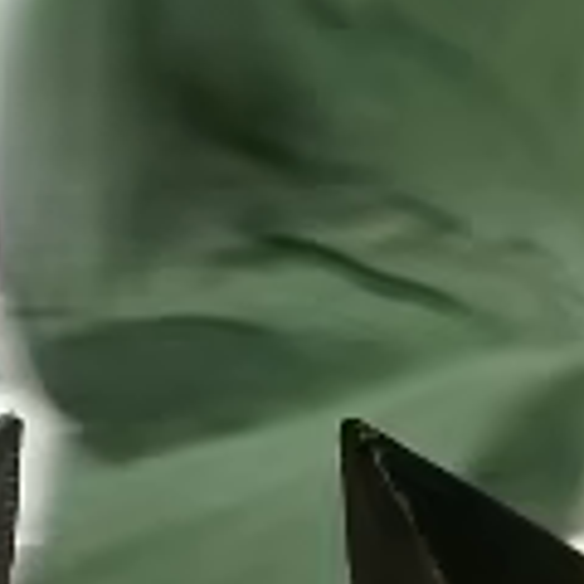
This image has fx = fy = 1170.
Input: how far away is pixel column 562, row 148 from the camera in this shot
Output: roughly 231 mm
Input: Depth reading at pixel column 557, row 143?
Output: roughly 228 mm
Input: Give the depth of pixel column 343, row 36 relative to the camera.
Output: roughly 172 mm
Input: What's the straight distance from pixel column 557, row 143 over to pixel column 450, row 12?
Output: roughly 56 mm
Input: What's the depth to pixel column 450, row 70?
Output: roughly 192 mm
Input: how far pixel column 469, row 36 from pixel column 562, row 148
Output: roughly 50 mm
